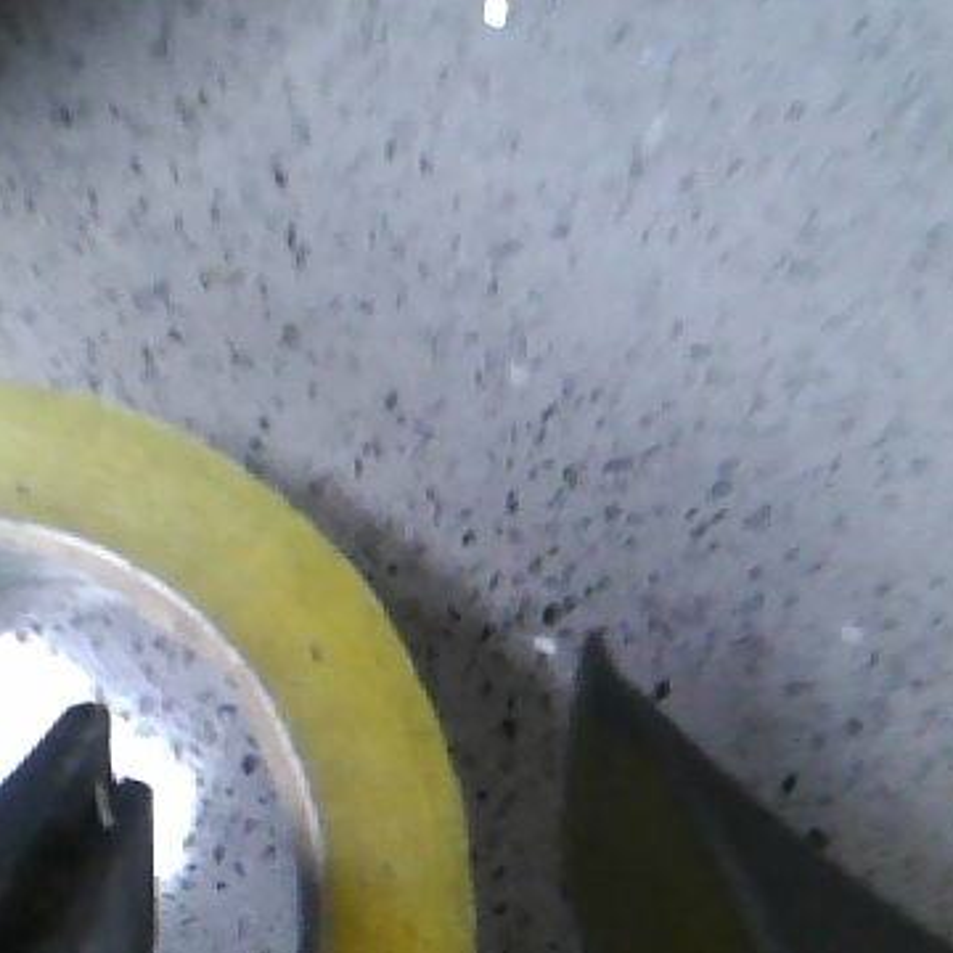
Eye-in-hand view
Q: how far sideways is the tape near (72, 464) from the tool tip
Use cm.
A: Should be 3.0 centimetres to the left.
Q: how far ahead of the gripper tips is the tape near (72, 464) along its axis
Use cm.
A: That'd be 3.0 centimetres.
